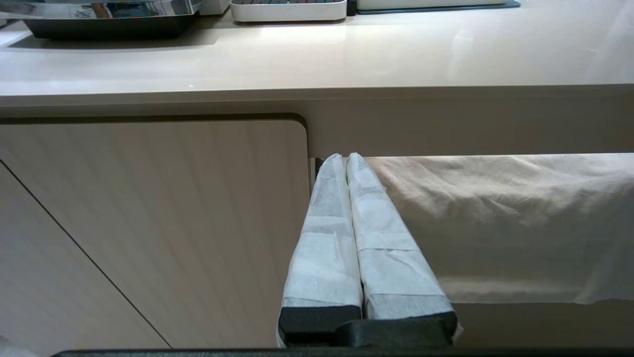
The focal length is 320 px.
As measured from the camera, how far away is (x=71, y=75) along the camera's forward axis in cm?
39.3

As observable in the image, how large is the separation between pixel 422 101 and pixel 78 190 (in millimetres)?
480

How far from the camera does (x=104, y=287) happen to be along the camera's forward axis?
64.8 centimetres

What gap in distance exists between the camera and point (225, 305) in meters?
0.700

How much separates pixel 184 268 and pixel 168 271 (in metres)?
0.036

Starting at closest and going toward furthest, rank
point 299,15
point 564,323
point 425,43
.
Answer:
point 425,43 < point 299,15 < point 564,323

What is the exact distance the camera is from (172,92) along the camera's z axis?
35.5cm

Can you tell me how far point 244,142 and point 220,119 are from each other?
3.9cm

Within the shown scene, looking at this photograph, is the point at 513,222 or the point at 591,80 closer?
the point at 591,80

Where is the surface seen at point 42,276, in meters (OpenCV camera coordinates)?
(-0.538, 0.184, 0.624)

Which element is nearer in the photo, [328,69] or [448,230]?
[328,69]

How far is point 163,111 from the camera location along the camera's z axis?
0.376m

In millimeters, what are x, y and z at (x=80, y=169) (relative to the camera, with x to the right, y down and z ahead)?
(-318, -17, 427)

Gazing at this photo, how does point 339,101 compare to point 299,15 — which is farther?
point 299,15

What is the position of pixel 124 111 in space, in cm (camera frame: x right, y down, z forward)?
(-22.5, -8.2, 37.3)

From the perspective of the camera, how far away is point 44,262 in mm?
588

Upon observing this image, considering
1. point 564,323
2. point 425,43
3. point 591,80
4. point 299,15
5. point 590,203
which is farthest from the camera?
point 564,323

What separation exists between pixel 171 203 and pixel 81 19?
275mm

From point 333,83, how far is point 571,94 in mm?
269

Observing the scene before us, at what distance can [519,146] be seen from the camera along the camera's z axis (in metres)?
0.416

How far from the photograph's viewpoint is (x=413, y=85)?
35.7 cm

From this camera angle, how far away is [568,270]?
2.277ft

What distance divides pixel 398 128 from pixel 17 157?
1.618 ft
